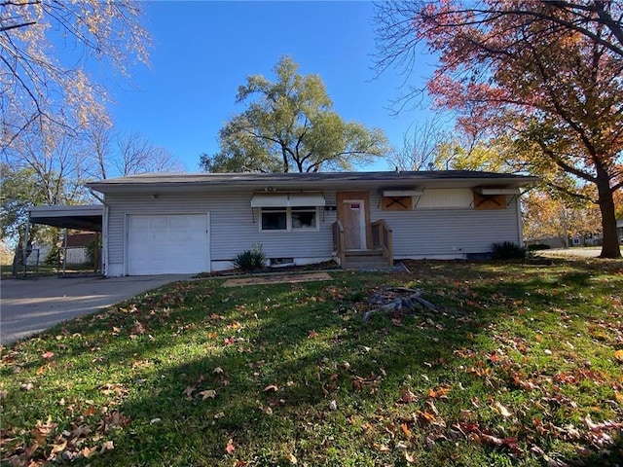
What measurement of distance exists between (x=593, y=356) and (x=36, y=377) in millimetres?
5444

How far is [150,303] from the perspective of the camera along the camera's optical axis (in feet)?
19.5

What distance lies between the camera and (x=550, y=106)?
10891 millimetres

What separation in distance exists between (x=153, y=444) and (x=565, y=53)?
11361 mm

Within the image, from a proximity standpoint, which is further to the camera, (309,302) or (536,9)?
(536,9)

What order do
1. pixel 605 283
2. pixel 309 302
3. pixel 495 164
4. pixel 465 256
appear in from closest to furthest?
pixel 309 302 → pixel 605 283 → pixel 465 256 → pixel 495 164

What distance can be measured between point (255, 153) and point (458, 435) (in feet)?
74.3

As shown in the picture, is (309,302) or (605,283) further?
(605,283)

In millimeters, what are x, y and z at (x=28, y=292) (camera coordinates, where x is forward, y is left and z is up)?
(8227, 6758, -1408)

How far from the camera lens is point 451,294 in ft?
18.2

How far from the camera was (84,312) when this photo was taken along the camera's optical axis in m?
5.50

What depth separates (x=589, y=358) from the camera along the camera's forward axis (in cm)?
350

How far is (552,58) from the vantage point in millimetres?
8281

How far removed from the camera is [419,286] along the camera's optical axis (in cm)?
613

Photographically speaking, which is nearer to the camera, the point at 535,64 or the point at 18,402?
the point at 18,402

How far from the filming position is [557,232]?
144 feet

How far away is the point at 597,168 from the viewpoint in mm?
12812

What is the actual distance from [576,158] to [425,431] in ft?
50.6

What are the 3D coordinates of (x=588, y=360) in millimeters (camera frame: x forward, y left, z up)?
(3443, -2770, -1271)

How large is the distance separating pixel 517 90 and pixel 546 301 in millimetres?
6128

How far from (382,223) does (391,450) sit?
9.09 meters

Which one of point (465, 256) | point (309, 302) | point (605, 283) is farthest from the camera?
point (465, 256)

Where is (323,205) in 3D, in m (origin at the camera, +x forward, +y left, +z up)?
(11.85, -0.42, 0.96)
